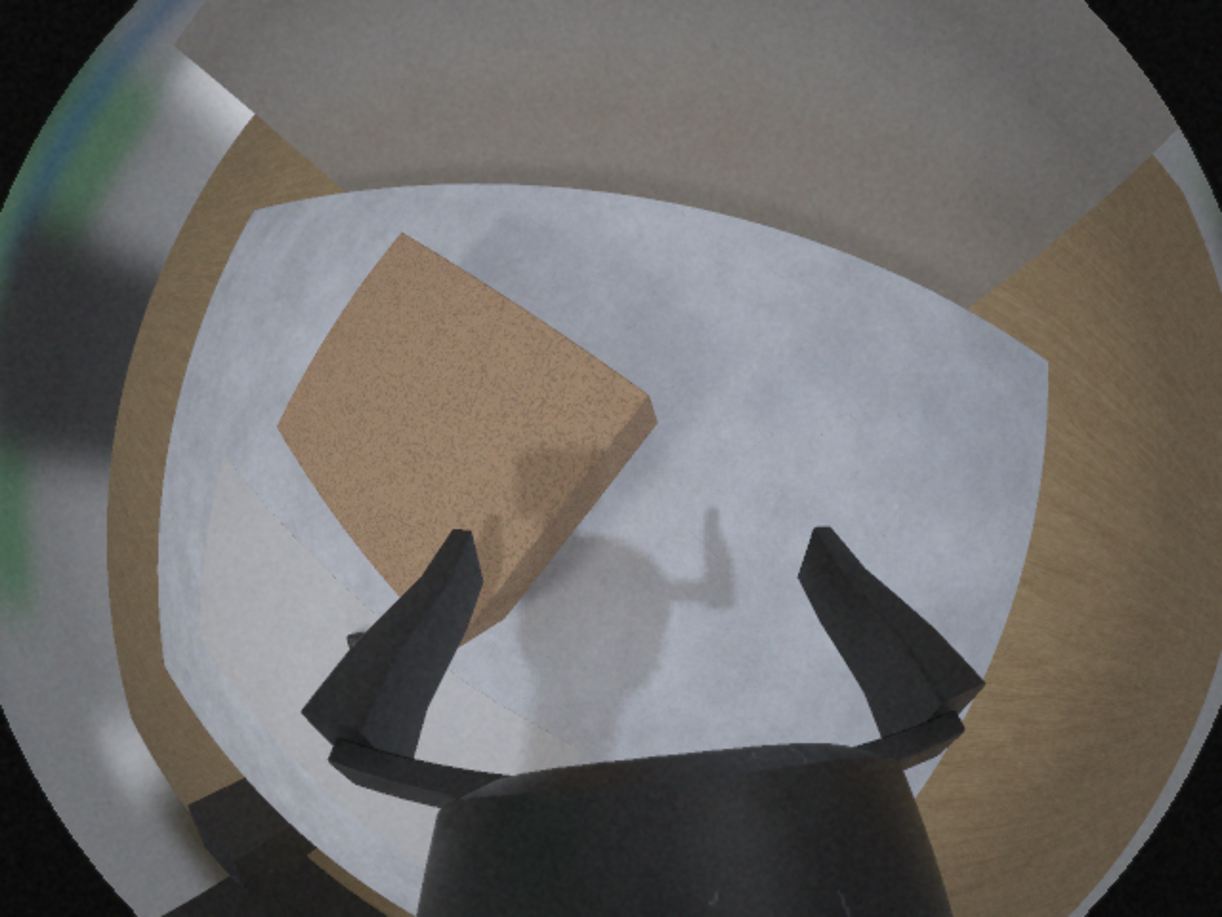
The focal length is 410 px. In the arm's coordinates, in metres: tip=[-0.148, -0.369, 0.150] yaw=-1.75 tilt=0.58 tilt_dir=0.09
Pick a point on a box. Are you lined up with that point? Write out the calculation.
Box: at (457, 426)
Going straight down, the gripper lands at: (663, 531)
Error right in the picture ≈ -0.085 m
Error up in the picture ≈ 0.048 m
Picture right, in the arm's axes = (cos(yaw), sin(yaw)) = (cos(-1.75), sin(-1.75)) = (-0.178, -0.984)
Picture up, in the arm's axes = (-sin(yaw), cos(yaw)) = (0.984, -0.178)
Move = error right * picture right + error up * picture up = -0.085 * (-0.178, -0.984) + 0.048 * (0.984, -0.178) = (0.062, 0.075) m
New position = tip + move = (-0.148, -0.369) + (0.062, 0.075) = (-0.086, -0.294) m
Length of the move = sqrt(0.062^2 + 0.075^2) = 0.097 m
Lined up (within 0.02 m)? 0.097 >= 0.02, so no
